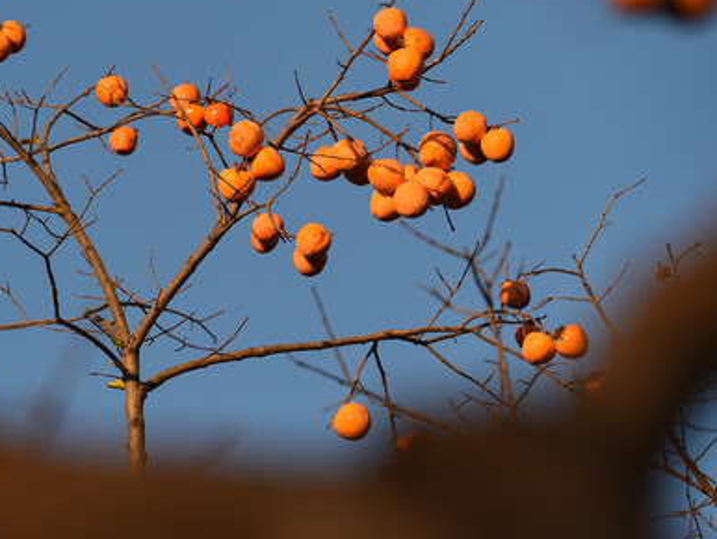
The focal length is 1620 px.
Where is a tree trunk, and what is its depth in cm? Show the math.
Position in the image: (134, 415)
Edge pixels: (132, 352), (138, 476)
Apparent size = √((138 − 132)² + (476 − 352)²) = 124 px
Real size ≈ 20.0 cm
Distance from the camera = focal length × real size / apparent size = 1620 × 20.0 / 124 = 261.3 cm
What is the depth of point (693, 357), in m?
1.56
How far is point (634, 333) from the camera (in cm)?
158.2
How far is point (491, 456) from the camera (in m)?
1.50
